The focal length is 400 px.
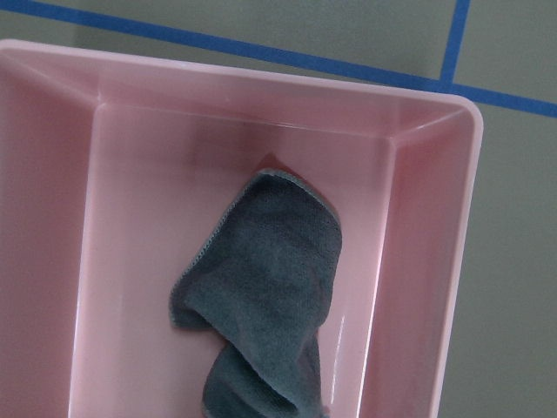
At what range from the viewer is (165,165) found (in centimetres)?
29.7

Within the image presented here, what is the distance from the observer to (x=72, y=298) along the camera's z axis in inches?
11.67

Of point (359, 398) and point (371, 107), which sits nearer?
point (371, 107)

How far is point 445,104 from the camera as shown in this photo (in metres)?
0.199

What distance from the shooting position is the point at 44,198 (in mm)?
250

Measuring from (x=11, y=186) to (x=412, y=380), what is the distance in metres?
0.253

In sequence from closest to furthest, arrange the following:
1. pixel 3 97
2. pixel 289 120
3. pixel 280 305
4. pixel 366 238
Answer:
pixel 3 97 < pixel 280 305 < pixel 289 120 < pixel 366 238

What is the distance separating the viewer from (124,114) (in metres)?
0.293

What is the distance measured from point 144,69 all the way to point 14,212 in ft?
0.361

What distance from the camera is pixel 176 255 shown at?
30.4 cm

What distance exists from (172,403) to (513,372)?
26.9 centimetres

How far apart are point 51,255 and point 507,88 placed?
0.343 m

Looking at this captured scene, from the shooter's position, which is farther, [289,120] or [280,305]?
[289,120]

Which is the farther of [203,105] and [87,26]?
[87,26]

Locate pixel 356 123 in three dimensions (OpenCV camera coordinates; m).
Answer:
(0.052, -0.057, 0.270)

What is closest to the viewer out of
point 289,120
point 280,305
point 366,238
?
point 280,305

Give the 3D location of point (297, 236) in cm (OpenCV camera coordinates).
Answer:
(1.2, 2.0, 28.4)

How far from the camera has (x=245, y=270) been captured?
27.9 cm

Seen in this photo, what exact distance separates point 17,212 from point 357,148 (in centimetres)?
22.3

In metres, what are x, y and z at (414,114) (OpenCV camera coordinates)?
(0.076, -0.052, 0.226)

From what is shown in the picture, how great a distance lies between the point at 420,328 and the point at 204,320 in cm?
15.1

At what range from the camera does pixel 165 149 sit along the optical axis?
29.6cm

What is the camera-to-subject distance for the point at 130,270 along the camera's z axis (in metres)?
0.303
